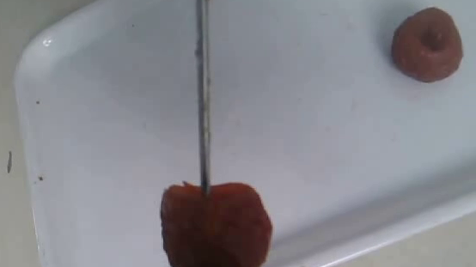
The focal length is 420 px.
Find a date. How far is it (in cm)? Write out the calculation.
Position in the image: (426, 44)
Edge pixels: (410, 16), (442, 79)
Span in pixels = sqrt((442 - 410)^2 + (79 - 16)^2) = 71 px
True span ≈ 2.9 cm
Distance from the camera = focal length * true span / span in pixels = 420 * 2.9 / 71 = 17.2 cm
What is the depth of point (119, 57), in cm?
25.1
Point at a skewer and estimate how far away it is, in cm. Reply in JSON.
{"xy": [203, 91], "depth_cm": 22.0}
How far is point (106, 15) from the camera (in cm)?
25.9
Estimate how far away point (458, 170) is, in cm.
17.1
